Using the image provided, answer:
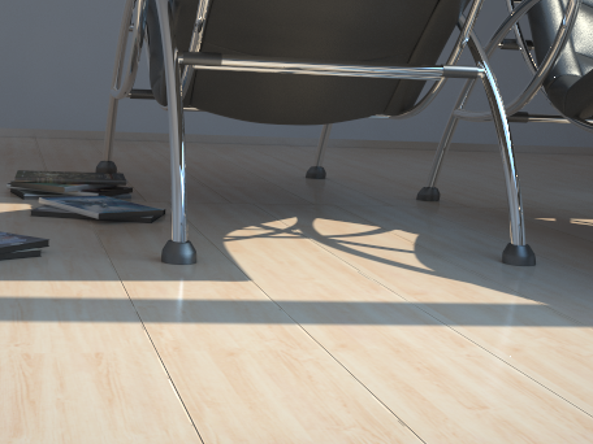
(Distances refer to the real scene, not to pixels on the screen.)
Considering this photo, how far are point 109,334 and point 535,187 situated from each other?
2.80m

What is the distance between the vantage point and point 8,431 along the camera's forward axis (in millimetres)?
1296

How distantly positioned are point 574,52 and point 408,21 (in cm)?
50

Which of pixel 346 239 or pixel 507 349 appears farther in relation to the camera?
pixel 346 239

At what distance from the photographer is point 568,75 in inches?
116

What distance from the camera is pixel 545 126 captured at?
611 cm

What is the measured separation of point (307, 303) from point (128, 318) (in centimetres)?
34

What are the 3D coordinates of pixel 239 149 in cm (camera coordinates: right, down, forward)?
(-26, -34, 534)

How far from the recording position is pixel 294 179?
13.6 ft

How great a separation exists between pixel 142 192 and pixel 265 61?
104cm

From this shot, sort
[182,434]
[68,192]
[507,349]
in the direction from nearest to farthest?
[182,434], [507,349], [68,192]

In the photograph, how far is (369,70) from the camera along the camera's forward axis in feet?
8.77

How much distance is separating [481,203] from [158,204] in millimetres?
1076

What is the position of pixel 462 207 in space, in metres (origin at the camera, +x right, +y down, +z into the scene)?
(0.51, -0.05, 3.57)

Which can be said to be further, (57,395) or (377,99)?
(377,99)

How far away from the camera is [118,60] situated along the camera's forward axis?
3.67m

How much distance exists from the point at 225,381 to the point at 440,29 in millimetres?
1564

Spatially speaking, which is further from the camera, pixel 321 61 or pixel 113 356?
pixel 321 61

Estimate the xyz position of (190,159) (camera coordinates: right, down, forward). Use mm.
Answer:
(-437, -261, 4746)

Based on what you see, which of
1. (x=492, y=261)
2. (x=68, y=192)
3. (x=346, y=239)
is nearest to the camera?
(x=492, y=261)

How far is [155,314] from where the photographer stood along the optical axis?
1899 mm

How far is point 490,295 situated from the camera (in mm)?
2203

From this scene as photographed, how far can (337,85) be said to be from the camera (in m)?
2.97
